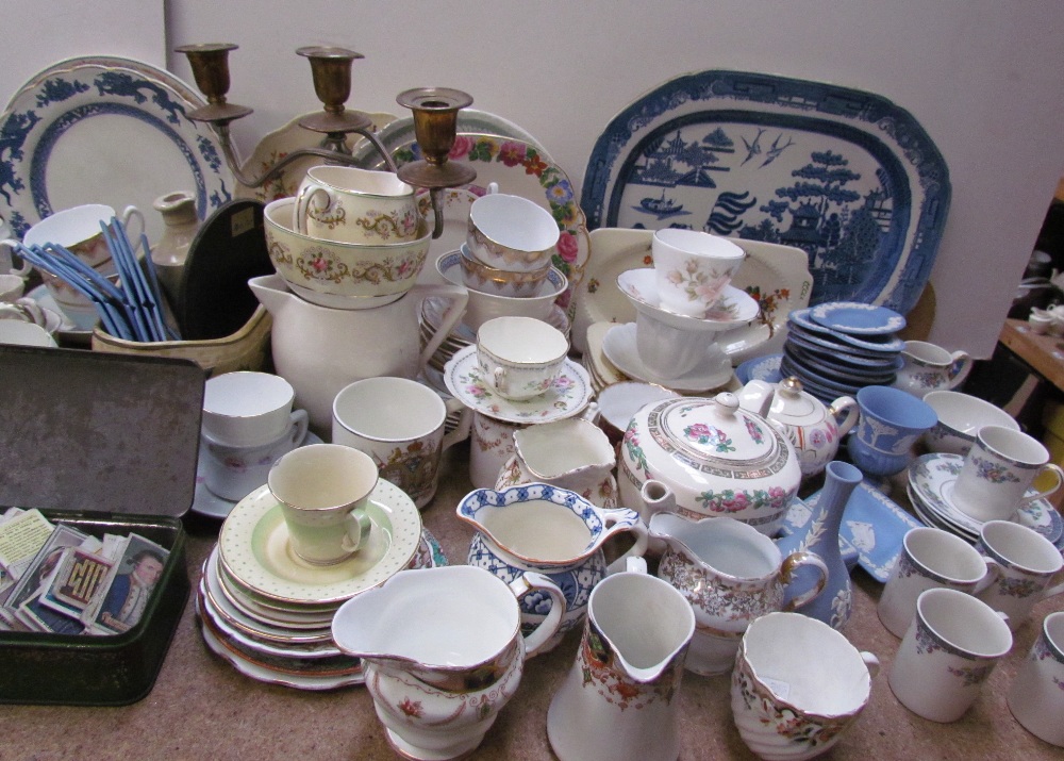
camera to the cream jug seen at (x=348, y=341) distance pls 824 mm
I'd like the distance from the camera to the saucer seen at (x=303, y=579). 676 mm
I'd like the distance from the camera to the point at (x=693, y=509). 742 mm
